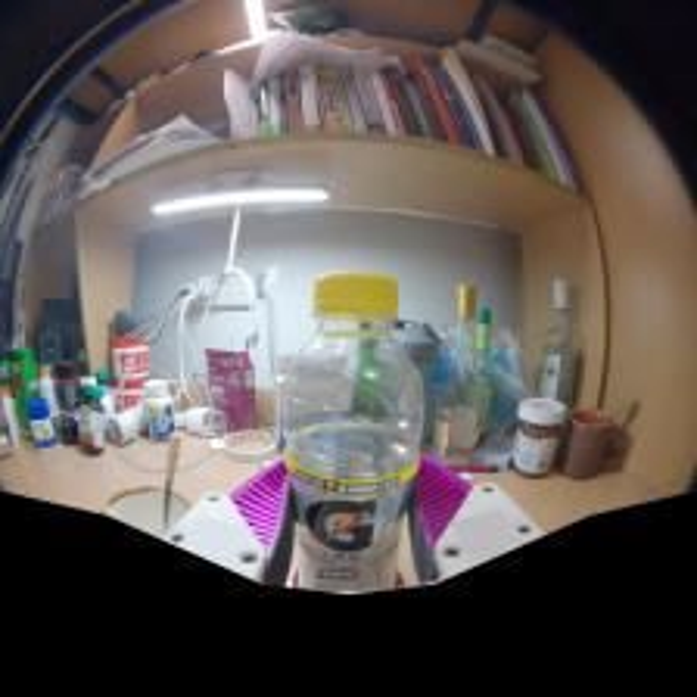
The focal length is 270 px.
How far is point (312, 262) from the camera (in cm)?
66.0
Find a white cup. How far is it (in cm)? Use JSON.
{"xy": [126, 427], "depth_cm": 33.9}
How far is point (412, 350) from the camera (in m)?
0.377
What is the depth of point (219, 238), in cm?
64.0
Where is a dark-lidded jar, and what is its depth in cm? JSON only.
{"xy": [542, 437], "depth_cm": 30.9}
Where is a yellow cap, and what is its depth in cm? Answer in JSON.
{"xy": [356, 297], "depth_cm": 9.3}
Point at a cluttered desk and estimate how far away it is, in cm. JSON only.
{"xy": [188, 468], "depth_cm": 33.1}
